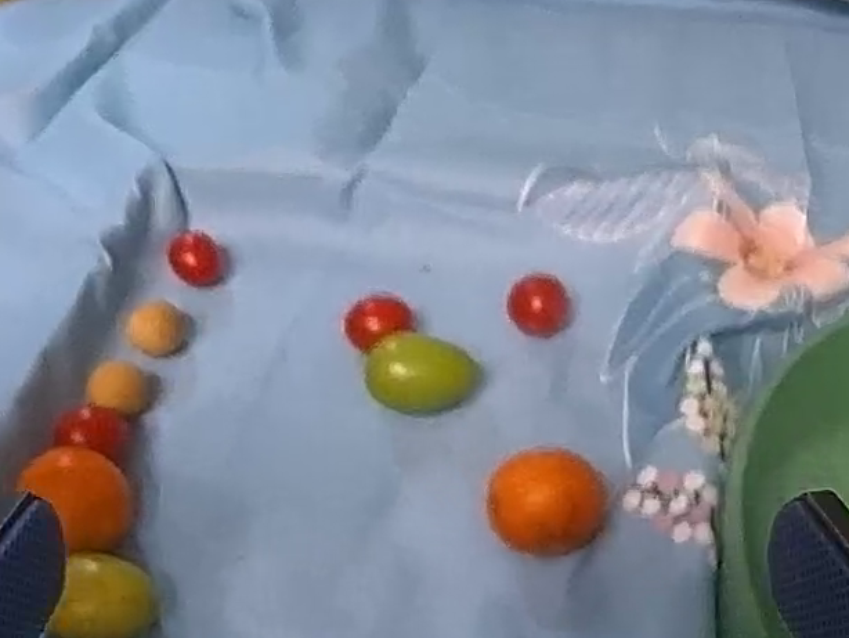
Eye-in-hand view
**In image coordinates, must the orange at column 542, row 497 move up or down to reach the green fruit at column 411, row 372?
[A] up
[B] down**
A

**For grasp planning: is the width of the orange at column 542, row 497 more than 9 cm?
[A] No
[B] Yes**
A

**In the wrist camera image, does the orange at column 542, row 497 need to be moved right or left to be at the green fruit at column 411, row 372?
[A] right
[B] left**
B

